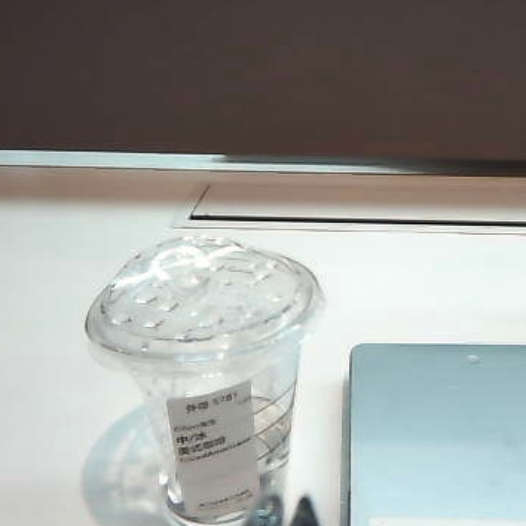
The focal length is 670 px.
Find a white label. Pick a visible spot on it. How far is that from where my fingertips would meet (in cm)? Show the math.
Where the fingertips would meet: at (286, 520), depth ~ 9.5 cm
White label: at (213, 425), depth ~ 26.7 cm
Ahead = object depth - fingertip depth = 26.7 - 9.5 = 17.2 cm
Right of the fingertips ~ -4.6 cm
Down from the fingertips ~ 3.2 cm
Total distance = sqrt(ahead**2 + right**2 + down**2) = sqrt(17.2**2 + (-4.6)**2 + 3.2**2) = 18.1 cm
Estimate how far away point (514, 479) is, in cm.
30.9
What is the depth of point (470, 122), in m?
0.71
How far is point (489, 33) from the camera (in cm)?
66.8
